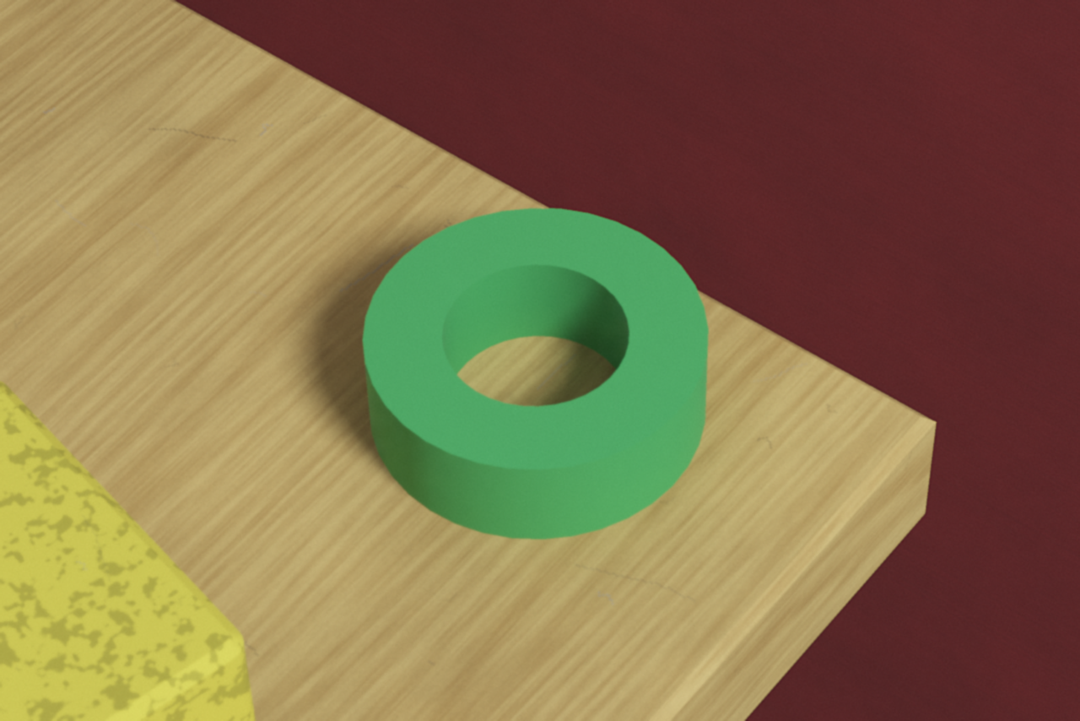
Does point x=969, y=147 fall at a range of less than 1.3 m from the camera?

yes

From where this photo was taken, how far away is point x=719, y=298? Tell me briefly.

Depth: 1.087 m.

depth from camera for point x=904, y=470
Tell me briefly.

Maybe 0.555 m.

Taking point x=121, y=619 as the closer one, how much farther is point x=380, y=67? Tell me briefly.

Roughly 0.649 m.

